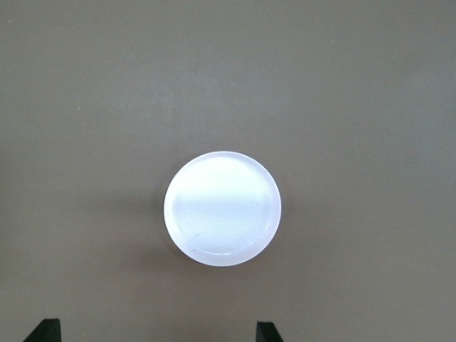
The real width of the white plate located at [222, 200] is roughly 0.19 m.
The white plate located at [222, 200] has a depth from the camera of 0.53 m.
